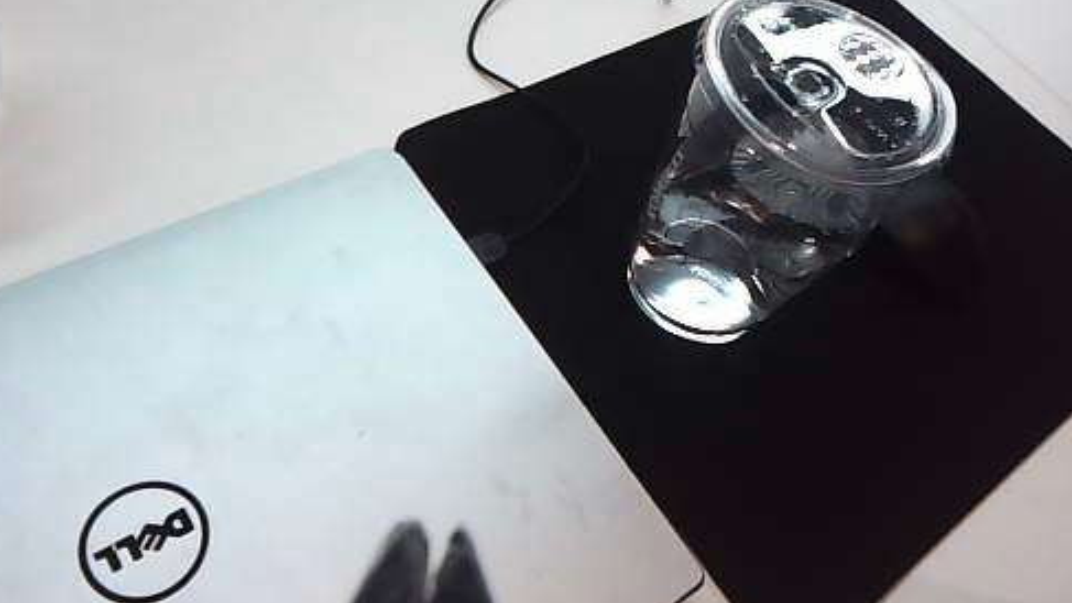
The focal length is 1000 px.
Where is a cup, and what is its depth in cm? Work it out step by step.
Position in the image: (813, 113)
Opposite edges: (674, 143), (884, 209)
Size in pixels = sqrt((884 - 674)**2 + (209 - 143)**2) = 220 px
Actual size ~ 8.1 cm
Distance = focal length * actual size / size in pixels = 1000 * 8.1 / 220 = 36.8 cm
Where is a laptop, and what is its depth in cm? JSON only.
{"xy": [128, 469], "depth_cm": 34.8}
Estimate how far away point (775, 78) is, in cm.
35.1
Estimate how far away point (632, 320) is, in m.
0.449
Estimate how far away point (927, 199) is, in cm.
49.4
